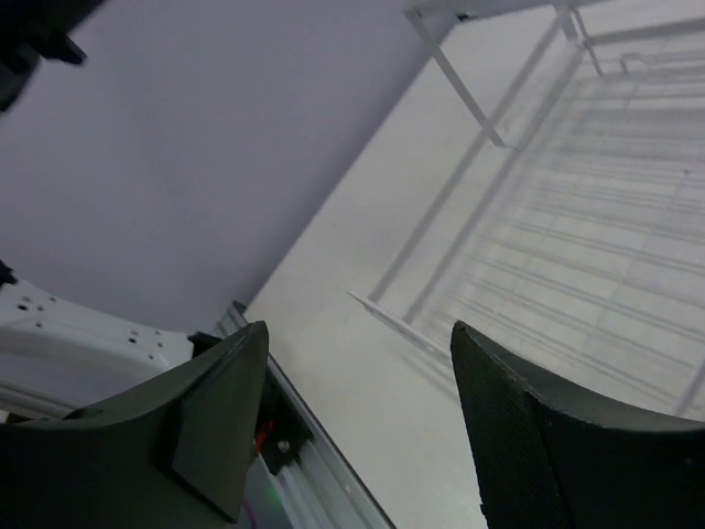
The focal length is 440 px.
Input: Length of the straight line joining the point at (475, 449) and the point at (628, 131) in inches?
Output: 18.0in
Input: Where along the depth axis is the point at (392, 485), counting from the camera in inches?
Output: 16.6in
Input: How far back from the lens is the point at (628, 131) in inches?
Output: 17.8in
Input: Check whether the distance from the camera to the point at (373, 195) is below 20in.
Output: no
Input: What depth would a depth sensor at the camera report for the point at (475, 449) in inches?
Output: 4.9in
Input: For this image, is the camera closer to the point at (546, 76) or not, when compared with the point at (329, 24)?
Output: yes
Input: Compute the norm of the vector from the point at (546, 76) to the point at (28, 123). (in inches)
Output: 28.3in
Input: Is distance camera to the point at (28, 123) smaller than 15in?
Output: no
